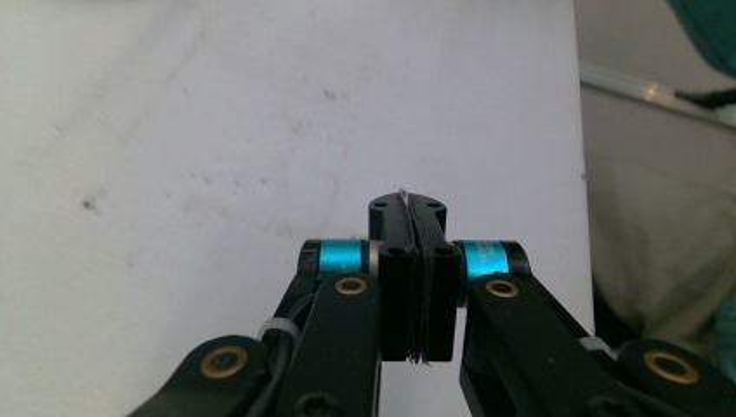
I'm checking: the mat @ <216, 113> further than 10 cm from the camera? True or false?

true

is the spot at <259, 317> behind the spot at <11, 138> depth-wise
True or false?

false

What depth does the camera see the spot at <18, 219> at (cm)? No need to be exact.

19

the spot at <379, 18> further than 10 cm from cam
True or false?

true

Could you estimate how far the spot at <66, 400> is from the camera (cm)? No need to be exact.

15

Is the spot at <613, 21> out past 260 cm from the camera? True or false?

false

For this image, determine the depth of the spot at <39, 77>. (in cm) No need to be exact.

23

